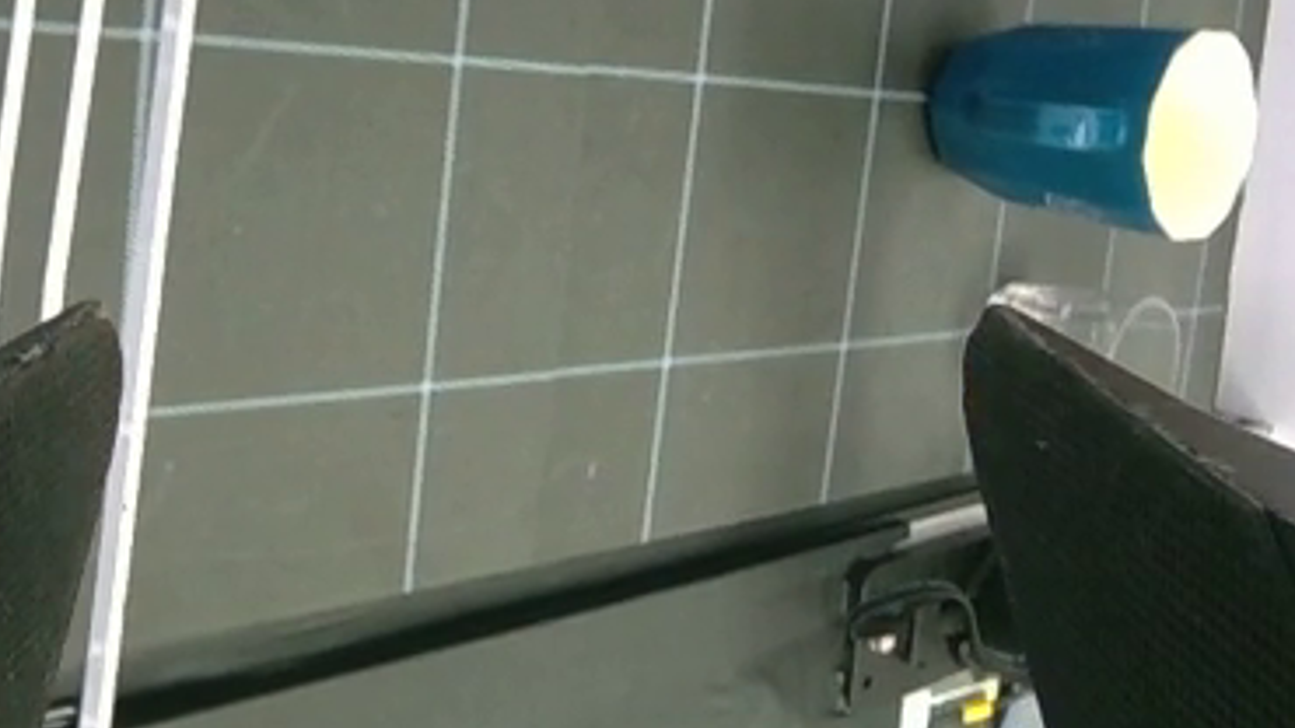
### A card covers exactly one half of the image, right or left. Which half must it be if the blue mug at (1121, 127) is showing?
left

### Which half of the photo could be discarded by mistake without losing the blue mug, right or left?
left

